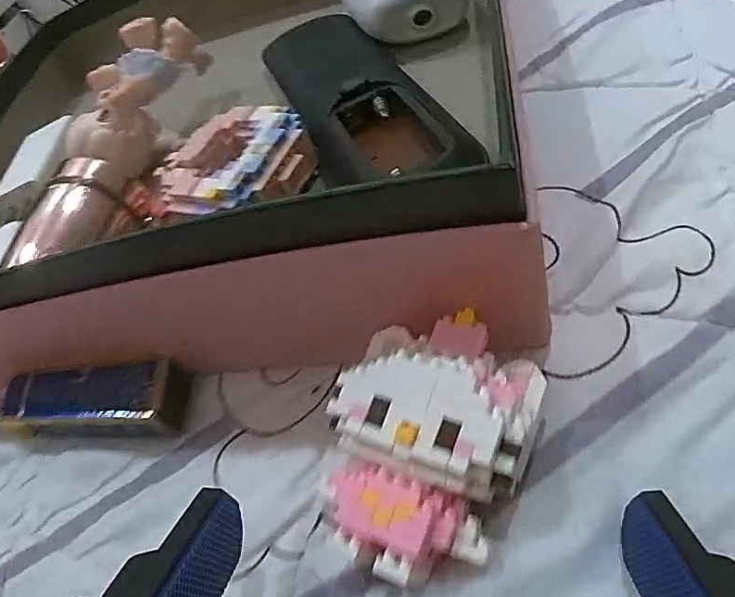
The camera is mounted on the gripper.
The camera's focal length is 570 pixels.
Between the surface at (x=132, y=318) and the surface at (x=484, y=175), which is at greater depth?
Answer: The surface at (x=132, y=318).
Between the surface at (x=594, y=589) and the surface at (x=262, y=323), which is at greater depth?
Answer: The surface at (x=262, y=323).
Between the surface at (x=436, y=308) and the surface at (x=114, y=457), which is at greater depth?
Answer: The surface at (x=114, y=457).
how far the surface at (x=484, y=175) from the surface at (x=594, y=589)
Answer: 8.7 centimeters
Quick one: depth of the surface at (x=496, y=289)?
Answer: Its depth is about 12.3 centimeters.
What's the spatial distance between the surface at (x=114, y=457) and the surface at (x=132, y=318)?
Answer: 4.9 centimeters or so.
Distance from the surface at (x=496, y=289) to the surface at (x=262, y=323)?
Answer: Just about 5.9 centimeters.
